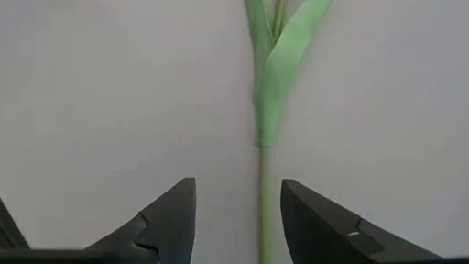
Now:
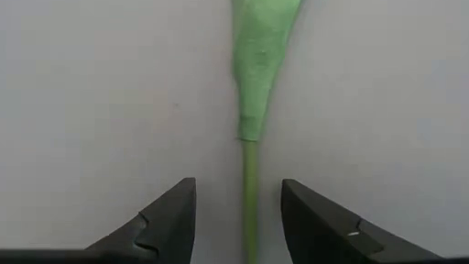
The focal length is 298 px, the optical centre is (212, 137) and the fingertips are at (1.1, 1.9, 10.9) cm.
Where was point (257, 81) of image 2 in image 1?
[273, 108]
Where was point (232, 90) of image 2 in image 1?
[251, 110]
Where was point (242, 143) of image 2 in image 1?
[259, 148]
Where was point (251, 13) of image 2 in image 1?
[271, 66]
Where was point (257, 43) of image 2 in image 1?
[274, 84]
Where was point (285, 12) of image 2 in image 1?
[293, 64]
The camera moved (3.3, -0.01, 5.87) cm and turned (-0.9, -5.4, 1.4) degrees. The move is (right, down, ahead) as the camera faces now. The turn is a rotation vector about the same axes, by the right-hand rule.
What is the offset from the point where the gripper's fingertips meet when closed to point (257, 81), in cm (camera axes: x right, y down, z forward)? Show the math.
Match in image 1: (273, 108)
Lens distortion: small
Corrected for the turn = (273, 108) rotated by (0.9, 5.4, -1.4) degrees = (302, 101)
Disparity in x = 302 - 257 = 45 px
Pixels from centre = 302 - 212 = 90 px
Depth = (focal length * move right - pixels from centre * move ahead) / disparity = (298 * 3.3 - 90 * 5.87) / 45 = (983.4 - 528.3) / 45 = 455.1 / 45 = 10.1 cm
Right of the camera = (x - centre x) * depth / focal length = (257 - 212) * 10.1 / 298 = 1.5 cm
Down from the camera = (y - centre y) * depth / focal length = (81 - 137) * 10.1 / 298 = -1.9 cm
Offset = (right, down, depth) - fingertips = (1.5, -1.9, 10.1) - (1.1, 1.9, 10.9) = (0.4, -3.8, -0.8) cm
Would closing now pinch that exact spot? no
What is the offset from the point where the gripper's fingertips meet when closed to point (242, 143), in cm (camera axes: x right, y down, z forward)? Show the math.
Match in image 1: (259, 148)
Lens distortion: small
Corrected for the turn = (259, 148) rotated by (0.9, 5.4, -1.4) degrees = (288, 142)
Disparity in x = 288 - 242 = 46 px
Pixels from centre = 288 - 212 = 76 px
Depth = (focal length * move right - pixels from centre * move ahead) / disparity = (298 * 3.3 - 76 * 5.87) / 46 = (983.4 - 446.12) / 46 = 537.28 / 46 = 11.7 cm
Right of the camera = (x - centre x) * depth / focal length = (242 - 212) * 11.7 / 298 = 1.2 cm
Down from the camera = (y - centre y) * depth / focal length = (143 - 137) * 11.7 / 298 = 0.2 cm
Offset = (right, down, depth) - fingertips = (1.2, 0.2, 11.7) - (1.1, 1.9, 10.9) = (0.1, -1.7, 0.8) cm
Would closing now pinch that exact spot? maybe
